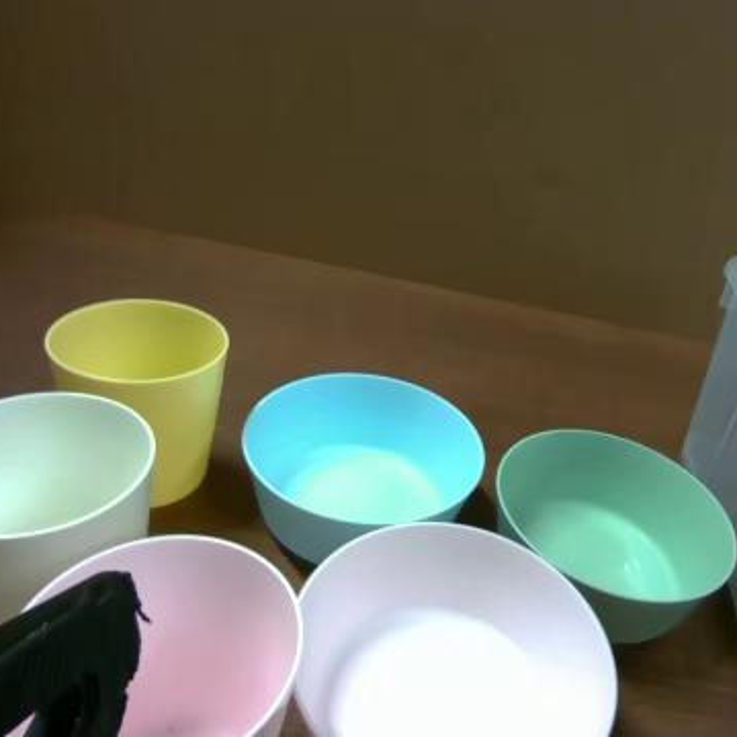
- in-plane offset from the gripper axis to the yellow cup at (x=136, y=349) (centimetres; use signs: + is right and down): [-16.4, 6.5]
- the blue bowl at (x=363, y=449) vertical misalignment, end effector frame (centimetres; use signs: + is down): 14.1
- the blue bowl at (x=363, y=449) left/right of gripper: left
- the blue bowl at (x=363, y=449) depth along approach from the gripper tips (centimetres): 25.8
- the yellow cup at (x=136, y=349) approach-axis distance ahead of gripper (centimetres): 23.3
